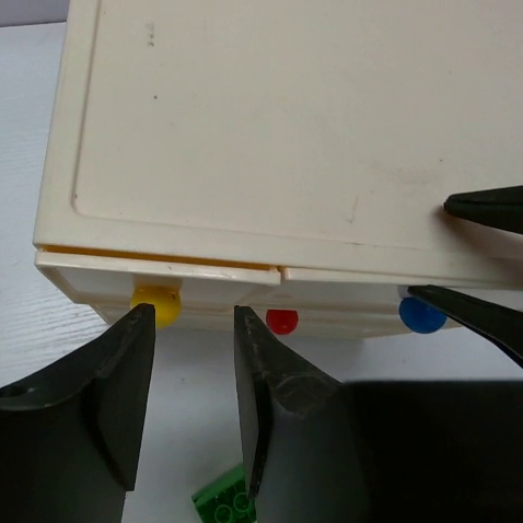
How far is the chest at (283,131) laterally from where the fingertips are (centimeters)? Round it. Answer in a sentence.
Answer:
For the fingers to line up with the chest at (283,131), the hand should shift 3 centimeters to the right.
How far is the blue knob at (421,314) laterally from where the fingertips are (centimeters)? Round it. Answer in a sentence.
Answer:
For the fingers to line up with the blue knob at (421,314), the hand should shift 9 centimeters to the right.
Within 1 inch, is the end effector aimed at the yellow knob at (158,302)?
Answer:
Yes.
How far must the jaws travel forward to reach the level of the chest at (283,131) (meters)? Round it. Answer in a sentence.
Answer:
Depth-wise, along the approach, the chest at (283,131) lies in front of the fingers by 0.05 meters.
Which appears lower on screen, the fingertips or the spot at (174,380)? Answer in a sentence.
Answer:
In the photo, the spot at (174,380) appears lower than the fingertips.
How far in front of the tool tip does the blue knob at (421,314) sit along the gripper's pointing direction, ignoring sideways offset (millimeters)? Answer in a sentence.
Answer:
Along where the gripper points, the separation between its tips and the blue knob at (421,314) is 12 millimeters.
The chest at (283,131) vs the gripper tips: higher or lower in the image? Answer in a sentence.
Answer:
The chest at (283,131) is higher in the image.
